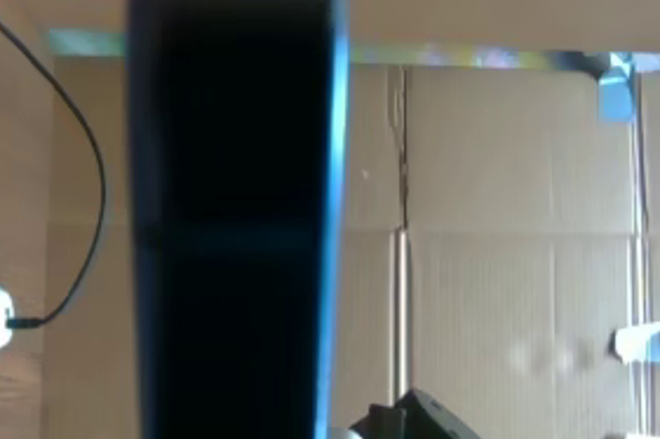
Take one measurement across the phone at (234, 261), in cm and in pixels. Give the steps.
Actual size ≈ 1.4 cm
Edge pixels: (135, 261), (334, 261)
Size in pixels = 334 - 135 = 199 px
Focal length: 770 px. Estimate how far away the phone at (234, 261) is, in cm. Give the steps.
Depth = focal length · actual size / size in pixels = 770 · 1.4 / 199 = 5.4 cm
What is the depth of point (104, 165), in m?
0.959
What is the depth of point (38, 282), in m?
0.901
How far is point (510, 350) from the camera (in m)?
0.941
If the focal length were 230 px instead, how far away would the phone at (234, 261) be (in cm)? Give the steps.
Depth = focal length · actual size / size in pixels = 230 · 1.4 / 199 = 1.6 cm
